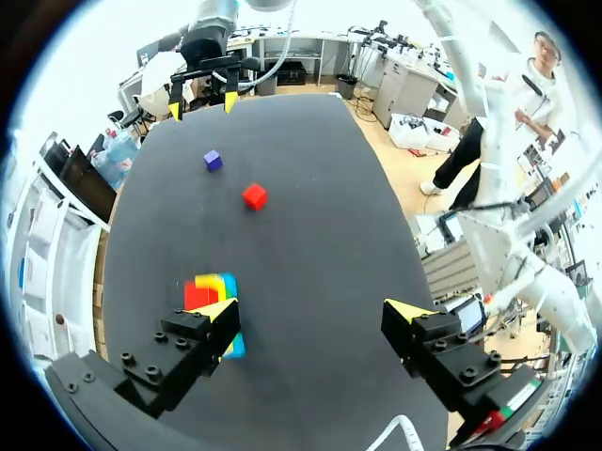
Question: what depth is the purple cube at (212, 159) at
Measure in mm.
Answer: 365 millimetres

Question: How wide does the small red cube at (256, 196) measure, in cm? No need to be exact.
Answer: 4 centimetres

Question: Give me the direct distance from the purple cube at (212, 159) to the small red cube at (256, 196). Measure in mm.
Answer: 151 millimetres

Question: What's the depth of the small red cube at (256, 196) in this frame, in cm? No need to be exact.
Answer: 33 centimetres

